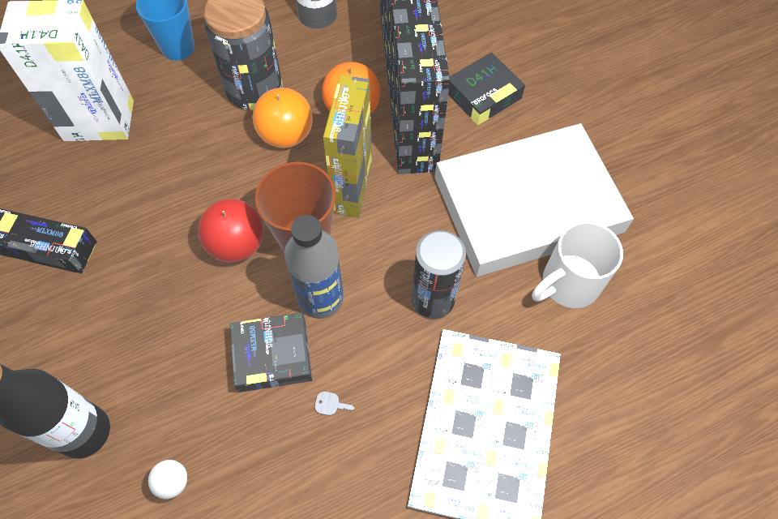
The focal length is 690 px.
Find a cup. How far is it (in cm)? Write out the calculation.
Position in the image: (170, 30)
Edge pixels: (150, 31), (190, 24)
Size in pixels = √((190 − 150)² + (31 − 24)²) = 41 px
Real size ≈ 5.6 cm
Depth = focal length × real size ÷ size in pixels = 690 × 5.6 ÷ 41 = 94.2 cm
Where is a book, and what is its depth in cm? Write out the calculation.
Position in the image: (486, 431)
Edge pixels: (425, 419), (549, 443)
Size in pixels = √((549 − 425)² + (443 − 419)²) = 126 px
Real size ≈ 13.9 cm
Depth = focal length × real size ÷ size in pixels = 690 × 13.9 ÷ 126 = 76.1 cm
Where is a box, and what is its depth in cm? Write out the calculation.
Position in the image: (270, 352)
Edge pixels: (231, 358), (307, 346)
Size in pixels = √((307 − 231)² + (358 − 346)²) = 77 px
Real size ≈ 8.6 cm
Depth = focal length × real size ÷ size in pixels = 690 × 8.6 ÷ 77 = 77.1 cm
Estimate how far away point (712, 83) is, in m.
1.002
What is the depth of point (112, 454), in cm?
76.5
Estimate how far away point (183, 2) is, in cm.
96.9
